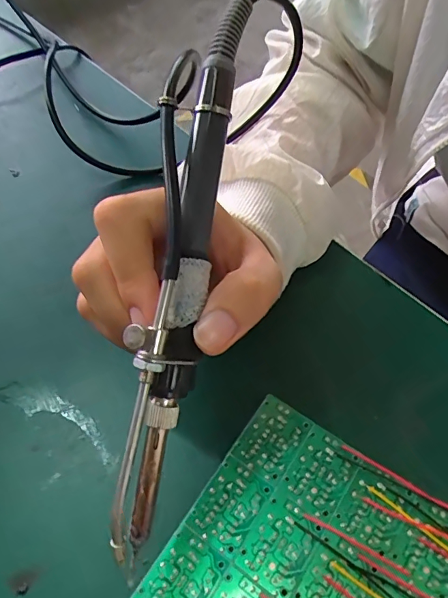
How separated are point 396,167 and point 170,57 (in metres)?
1.61

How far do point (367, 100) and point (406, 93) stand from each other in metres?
0.04

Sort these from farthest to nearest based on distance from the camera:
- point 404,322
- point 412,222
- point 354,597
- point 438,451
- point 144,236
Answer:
1. point 412,222
2. point 404,322
3. point 438,451
4. point 354,597
5. point 144,236

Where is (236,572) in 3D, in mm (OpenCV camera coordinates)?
(5, 111, 183)

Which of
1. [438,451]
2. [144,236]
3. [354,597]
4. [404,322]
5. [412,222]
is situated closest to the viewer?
[144,236]

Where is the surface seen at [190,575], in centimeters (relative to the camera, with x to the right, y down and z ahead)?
(-1.4, 11.2, 18.2)

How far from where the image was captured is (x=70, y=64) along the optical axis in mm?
375

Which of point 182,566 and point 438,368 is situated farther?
point 438,368

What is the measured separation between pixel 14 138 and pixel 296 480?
31.2 centimetres

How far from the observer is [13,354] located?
258 mm

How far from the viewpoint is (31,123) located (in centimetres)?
35.0

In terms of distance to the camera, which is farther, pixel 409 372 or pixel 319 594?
pixel 409 372

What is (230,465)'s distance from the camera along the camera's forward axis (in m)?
0.20

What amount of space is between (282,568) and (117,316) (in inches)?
4.84

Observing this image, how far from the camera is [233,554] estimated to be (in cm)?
18.6

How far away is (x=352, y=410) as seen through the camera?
23.8 cm

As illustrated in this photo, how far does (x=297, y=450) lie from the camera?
0.680ft

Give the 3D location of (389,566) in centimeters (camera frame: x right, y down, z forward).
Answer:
(6.7, 10.9, 18.4)

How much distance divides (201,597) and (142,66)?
169.6 centimetres

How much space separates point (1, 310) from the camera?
0.889 feet

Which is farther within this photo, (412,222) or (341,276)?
(412,222)

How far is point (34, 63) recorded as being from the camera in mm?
367
